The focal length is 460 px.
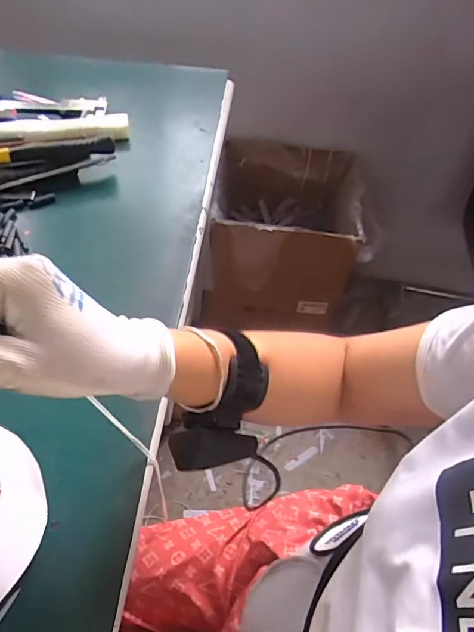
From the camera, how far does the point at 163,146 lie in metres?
0.766

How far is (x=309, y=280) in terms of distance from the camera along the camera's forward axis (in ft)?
4.238

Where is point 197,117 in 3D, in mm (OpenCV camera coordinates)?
(-72, -324, 826)

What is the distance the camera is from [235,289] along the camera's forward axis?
1270 millimetres

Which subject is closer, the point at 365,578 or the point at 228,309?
the point at 365,578

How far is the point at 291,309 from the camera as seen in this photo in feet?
4.433

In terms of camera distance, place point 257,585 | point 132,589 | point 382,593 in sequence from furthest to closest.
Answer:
point 132,589
point 257,585
point 382,593

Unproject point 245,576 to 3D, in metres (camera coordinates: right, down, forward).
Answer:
(0.011, 0.308, 0.504)

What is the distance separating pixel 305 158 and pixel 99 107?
29.69 inches

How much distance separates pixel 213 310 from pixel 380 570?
42.24 inches

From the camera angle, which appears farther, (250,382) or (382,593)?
(250,382)

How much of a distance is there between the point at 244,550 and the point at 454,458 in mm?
344

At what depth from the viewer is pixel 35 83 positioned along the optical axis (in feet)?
2.993

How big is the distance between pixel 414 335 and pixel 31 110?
701 millimetres

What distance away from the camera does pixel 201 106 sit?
2.787 ft

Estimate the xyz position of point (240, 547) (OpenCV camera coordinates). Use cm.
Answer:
(0.5, 28.4, 52.8)

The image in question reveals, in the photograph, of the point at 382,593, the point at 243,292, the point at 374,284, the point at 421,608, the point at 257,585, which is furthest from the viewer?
the point at 374,284

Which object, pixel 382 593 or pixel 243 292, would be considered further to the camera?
pixel 243 292

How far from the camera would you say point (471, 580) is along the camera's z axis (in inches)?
8.49

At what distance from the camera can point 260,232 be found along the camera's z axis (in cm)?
115.2

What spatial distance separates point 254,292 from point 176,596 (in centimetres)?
86.6

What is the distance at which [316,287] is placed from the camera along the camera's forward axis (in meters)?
1.325

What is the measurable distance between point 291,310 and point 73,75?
0.777 m
